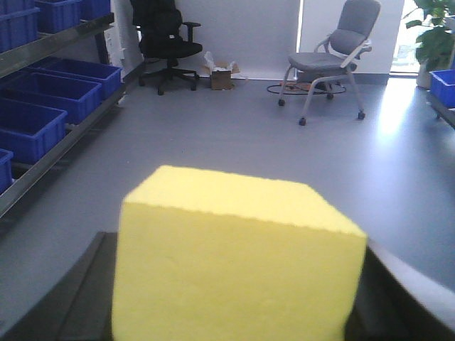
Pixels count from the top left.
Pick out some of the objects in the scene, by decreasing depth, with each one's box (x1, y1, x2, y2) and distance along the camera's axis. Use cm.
1. cardboard box: [203, 62, 240, 90]; 355.0 cm
2. black office chair: [130, 0, 203, 95]; 329.5 cm
3. gray office chair: [278, 0, 381, 126]; 282.3 cm
4. blue plastic bin: [41, 59, 122, 100]; 262.4 cm
5. blue plastic bin: [1, 72, 101, 124]; 219.5 cm
6. blue plastic bin: [0, 99, 67, 164]; 204.3 cm
7. metal shelf rack: [0, 13, 126, 217]; 160.0 cm
8. blue plastic bin: [0, 8, 39, 53]; 159.9 cm
9. blue plastic bin: [0, 149, 14, 193]; 157.9 cm

